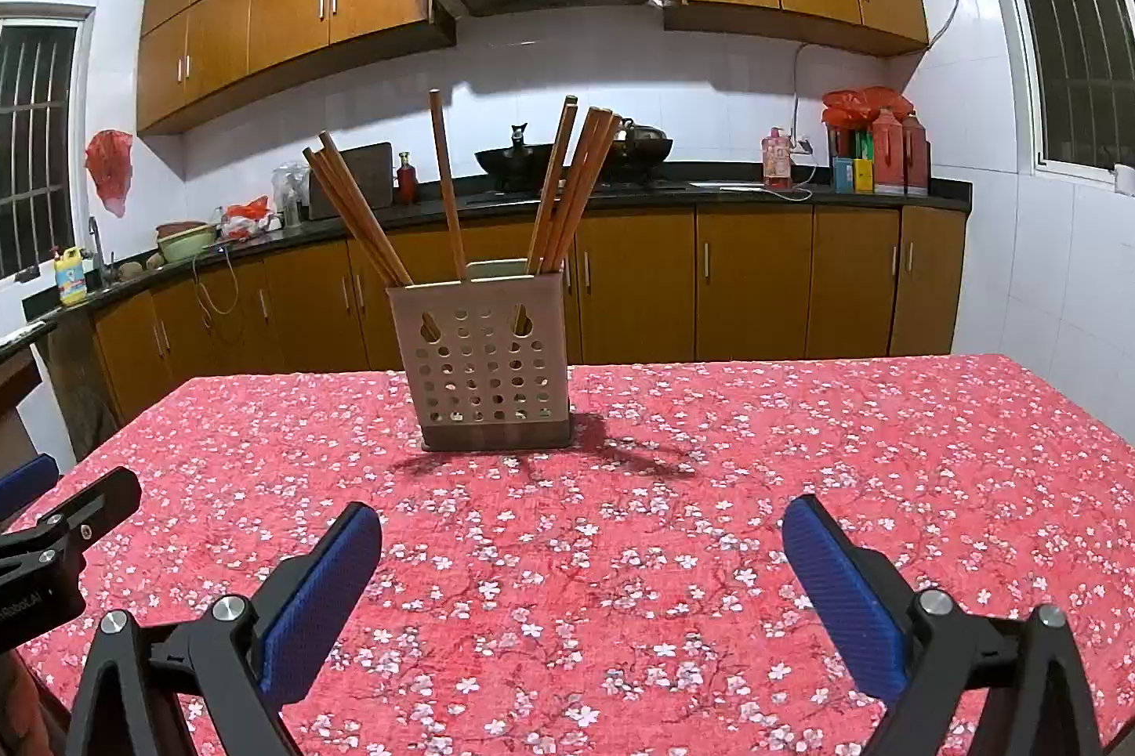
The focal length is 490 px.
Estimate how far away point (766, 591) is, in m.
0.23
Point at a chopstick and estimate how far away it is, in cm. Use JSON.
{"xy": [542, 224], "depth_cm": 31.3}
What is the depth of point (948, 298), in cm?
152.9
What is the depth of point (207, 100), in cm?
142.4
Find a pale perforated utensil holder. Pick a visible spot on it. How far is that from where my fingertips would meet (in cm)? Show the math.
Where the fingertips would meet: at (587, 497), depth ≈ 12.9 cm
Pale perforated utensil holder: at (490, 380), depth ≈ 37.2 cm
Ahead = object depth - fingertip depth = 37.2 - 12.9 = 24.3 cm
Right of the fingertips ≈ -7.3 cm
Down from the fingertips ≈ -2.4 cm
Total distance = sqrt(ahead^2 + right^2 + down^2) = sqrt(24.3^2 + (-7.3)^2 + (-2.4)^2) = 25.5 cm
